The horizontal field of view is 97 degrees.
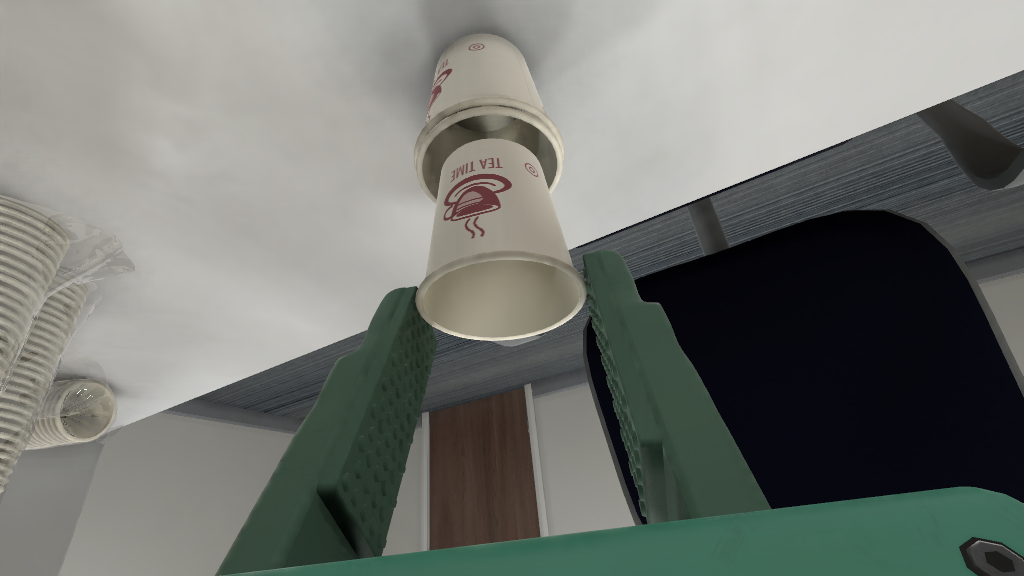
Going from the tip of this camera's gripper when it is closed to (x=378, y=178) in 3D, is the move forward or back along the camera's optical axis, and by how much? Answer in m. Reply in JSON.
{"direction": "forward", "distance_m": 0.076}

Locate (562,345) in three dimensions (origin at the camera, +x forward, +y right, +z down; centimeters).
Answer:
(239.9, 26.7, 30.4)

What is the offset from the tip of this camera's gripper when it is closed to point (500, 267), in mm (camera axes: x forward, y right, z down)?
(13, -2, -6)

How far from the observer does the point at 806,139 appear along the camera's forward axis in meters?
0.226

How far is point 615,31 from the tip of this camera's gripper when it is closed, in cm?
10.5

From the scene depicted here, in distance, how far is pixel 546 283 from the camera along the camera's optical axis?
14.9 centimetres

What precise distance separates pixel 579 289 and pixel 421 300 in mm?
43

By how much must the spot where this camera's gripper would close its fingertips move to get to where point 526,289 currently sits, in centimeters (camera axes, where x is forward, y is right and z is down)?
(0.8, 0.7, 0.1)

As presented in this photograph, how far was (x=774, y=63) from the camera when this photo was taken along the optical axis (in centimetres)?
18.7

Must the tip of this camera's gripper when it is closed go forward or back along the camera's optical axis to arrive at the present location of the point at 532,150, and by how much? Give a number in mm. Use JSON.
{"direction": "forward", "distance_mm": 30}

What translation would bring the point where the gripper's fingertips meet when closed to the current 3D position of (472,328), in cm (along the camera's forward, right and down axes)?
(0.1, -1.1, 1.4)

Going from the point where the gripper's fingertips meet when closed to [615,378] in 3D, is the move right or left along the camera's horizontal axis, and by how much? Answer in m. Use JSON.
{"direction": "right", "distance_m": 0.021}

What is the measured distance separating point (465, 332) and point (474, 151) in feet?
0.183

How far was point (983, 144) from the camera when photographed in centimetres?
47.6

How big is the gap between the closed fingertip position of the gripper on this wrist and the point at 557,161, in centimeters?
4.6

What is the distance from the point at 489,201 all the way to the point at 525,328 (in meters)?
0.048

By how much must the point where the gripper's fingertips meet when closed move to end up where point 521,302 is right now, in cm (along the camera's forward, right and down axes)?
(0.7, 0.5, 0.6)

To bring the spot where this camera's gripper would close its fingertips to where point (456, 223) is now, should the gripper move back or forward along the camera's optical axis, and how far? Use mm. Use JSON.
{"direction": "back", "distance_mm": 27}

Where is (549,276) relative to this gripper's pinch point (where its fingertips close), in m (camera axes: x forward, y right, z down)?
(0.003, 0.014, -0.003)

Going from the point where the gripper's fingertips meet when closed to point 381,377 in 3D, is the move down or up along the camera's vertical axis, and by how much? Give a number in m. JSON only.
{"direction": "down", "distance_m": 0.020}
